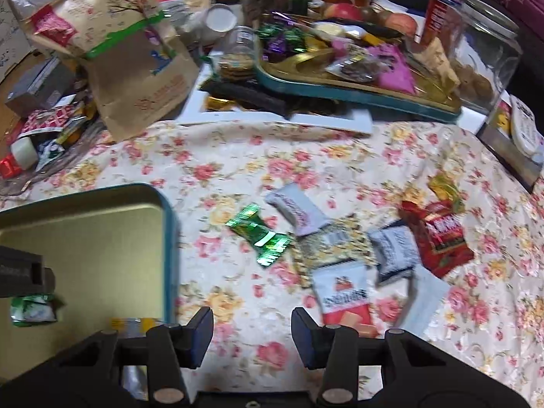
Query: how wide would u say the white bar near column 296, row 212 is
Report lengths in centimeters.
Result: About 2.8 centimeters.
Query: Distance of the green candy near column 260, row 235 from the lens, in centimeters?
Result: Roughly 24.5 centimeters from the viewpoint.
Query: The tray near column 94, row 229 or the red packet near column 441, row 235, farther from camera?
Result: I think the tray.
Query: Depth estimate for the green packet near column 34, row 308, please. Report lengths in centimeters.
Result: It's 21.4 centimeters away.
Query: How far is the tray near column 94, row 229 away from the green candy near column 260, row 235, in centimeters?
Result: Around 17.5 centimeters.
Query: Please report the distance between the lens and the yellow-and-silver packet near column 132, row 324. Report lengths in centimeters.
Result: Looks like 22.3 centimeters.
